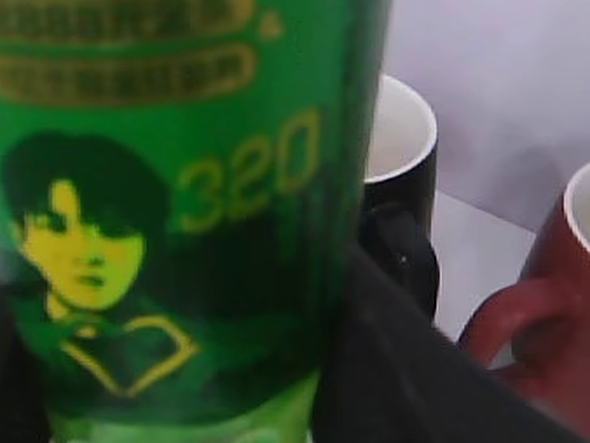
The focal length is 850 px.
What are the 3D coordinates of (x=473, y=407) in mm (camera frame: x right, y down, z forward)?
(16, 16, 82)

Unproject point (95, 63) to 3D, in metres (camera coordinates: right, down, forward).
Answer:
(-0.016, -0.012, 0.065)

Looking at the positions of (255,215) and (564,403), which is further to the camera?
(564,403)

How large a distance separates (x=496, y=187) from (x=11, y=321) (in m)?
0.39

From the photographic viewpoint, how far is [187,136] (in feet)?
0.23

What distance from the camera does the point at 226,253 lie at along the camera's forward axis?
0.08m

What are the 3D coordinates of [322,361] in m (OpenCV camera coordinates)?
(0.003, 0.017, 0.106)

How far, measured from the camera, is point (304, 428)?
116 millimetres

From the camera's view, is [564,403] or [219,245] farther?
[564,403]

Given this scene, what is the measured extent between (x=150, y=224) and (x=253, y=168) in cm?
1.1

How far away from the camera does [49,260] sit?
81mm

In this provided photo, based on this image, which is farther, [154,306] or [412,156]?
[412,156]

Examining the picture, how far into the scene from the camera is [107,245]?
78 mm

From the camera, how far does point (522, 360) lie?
14.10 inches

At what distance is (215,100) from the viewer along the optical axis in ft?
0.23

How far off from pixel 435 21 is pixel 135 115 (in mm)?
374

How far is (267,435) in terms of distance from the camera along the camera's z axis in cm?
10.9

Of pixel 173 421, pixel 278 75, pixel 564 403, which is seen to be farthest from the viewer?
pixel 564 403

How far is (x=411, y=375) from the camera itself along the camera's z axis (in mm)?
86

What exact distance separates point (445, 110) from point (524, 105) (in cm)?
4.4

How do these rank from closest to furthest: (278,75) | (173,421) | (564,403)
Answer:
(278,75) < (173,421) < (564,403)
